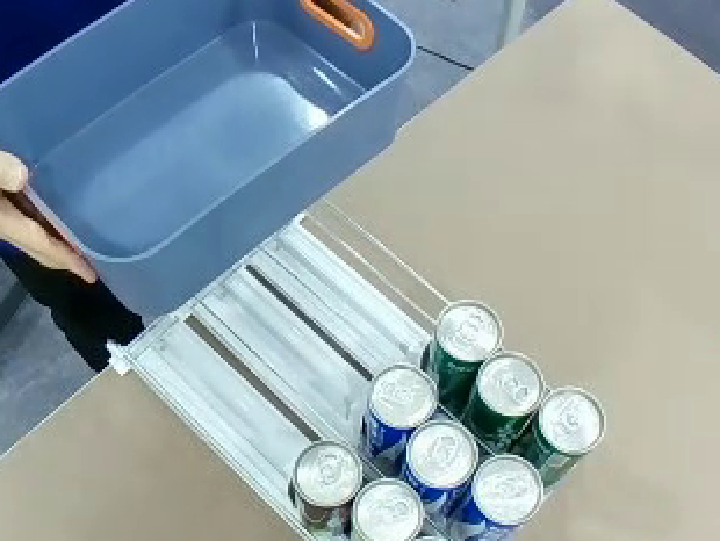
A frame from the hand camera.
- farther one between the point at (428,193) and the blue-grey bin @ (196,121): the point at (428,193)
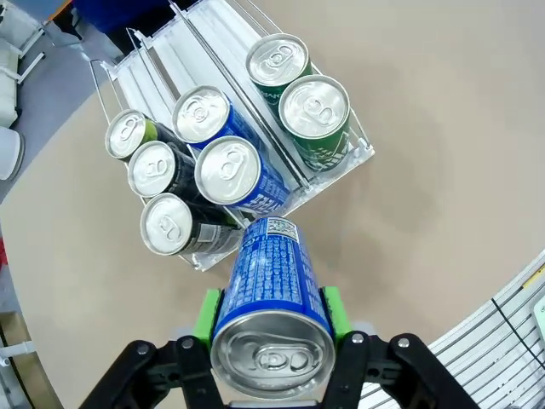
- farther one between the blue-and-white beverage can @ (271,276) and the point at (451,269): the point at (451,269)
